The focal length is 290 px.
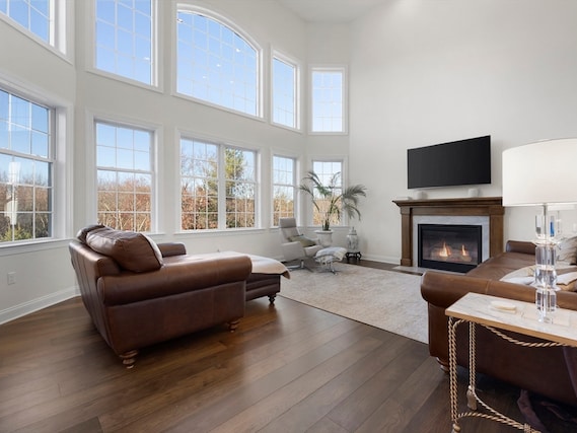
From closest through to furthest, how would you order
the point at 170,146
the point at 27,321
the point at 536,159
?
1. the point at 536,159
2. the point at 27,321
3. the point at 170,146

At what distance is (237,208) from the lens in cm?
579

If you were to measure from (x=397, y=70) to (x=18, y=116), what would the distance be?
608cm

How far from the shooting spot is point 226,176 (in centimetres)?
563

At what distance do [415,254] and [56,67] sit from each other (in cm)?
611

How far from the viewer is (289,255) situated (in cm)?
495

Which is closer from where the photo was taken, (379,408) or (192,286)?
(379,408)

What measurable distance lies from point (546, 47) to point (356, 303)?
4794 mm

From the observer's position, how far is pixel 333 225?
267 inches

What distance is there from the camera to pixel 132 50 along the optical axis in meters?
4.44

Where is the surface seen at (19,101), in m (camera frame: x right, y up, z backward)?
(-2.93, 1.25, -3.26)

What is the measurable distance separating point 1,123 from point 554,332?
15.3ft

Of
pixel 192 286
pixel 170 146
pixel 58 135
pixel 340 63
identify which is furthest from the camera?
pixel 340 63

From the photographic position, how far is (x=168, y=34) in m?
4.72

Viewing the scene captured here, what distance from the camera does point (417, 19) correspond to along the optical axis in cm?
552

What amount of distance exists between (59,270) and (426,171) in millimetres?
5789

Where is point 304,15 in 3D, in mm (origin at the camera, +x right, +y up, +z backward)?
(383, 4630, -6597)

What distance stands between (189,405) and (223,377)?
0.92 ft

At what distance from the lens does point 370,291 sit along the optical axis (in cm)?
375

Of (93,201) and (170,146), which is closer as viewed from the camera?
(93,201)

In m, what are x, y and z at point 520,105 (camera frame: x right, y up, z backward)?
(3.66, 1.74, -4.36)

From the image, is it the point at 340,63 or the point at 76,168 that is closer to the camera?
the point at 76,168

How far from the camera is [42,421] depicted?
1.51 meters
